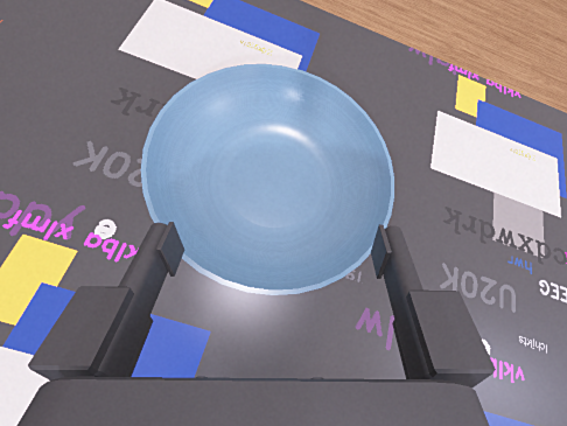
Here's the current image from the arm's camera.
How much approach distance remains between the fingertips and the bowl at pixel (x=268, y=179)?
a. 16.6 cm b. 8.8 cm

b.

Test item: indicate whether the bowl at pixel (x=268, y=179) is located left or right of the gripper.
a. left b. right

a.

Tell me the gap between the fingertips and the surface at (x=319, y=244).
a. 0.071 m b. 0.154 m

a.

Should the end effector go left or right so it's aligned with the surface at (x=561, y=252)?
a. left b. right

b.

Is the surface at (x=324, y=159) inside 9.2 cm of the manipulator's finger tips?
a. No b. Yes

a.

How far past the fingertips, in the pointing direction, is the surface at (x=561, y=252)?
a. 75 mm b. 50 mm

a.

